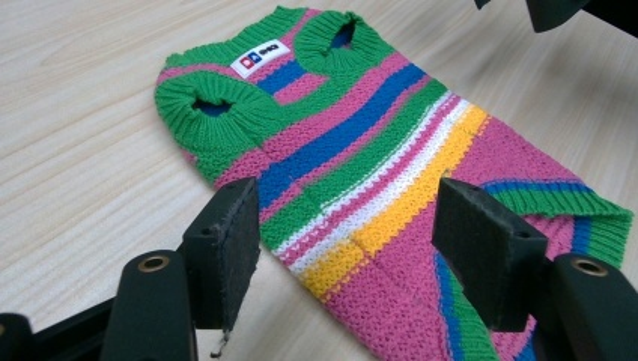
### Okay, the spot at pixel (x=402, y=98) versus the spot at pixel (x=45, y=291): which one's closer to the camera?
spot at pixel (x=45, y=291)

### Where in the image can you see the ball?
Ball not visible

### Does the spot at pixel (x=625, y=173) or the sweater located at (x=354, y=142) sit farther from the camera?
spot at pixel (x=625, y=173)

